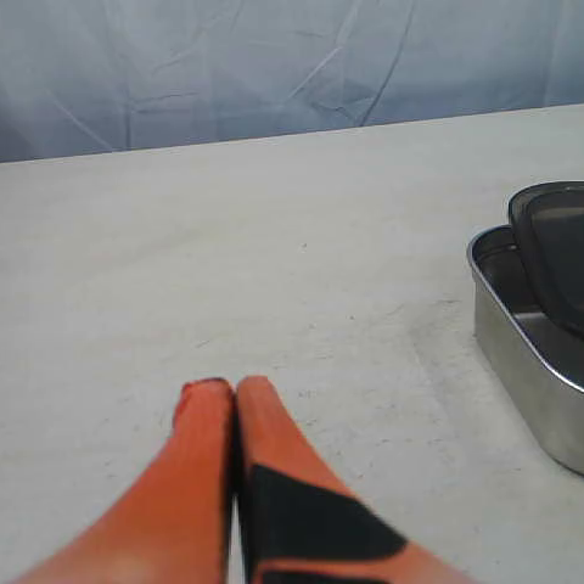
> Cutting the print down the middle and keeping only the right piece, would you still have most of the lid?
Yes
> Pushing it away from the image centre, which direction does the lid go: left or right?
Right
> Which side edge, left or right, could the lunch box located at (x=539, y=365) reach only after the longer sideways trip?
Left
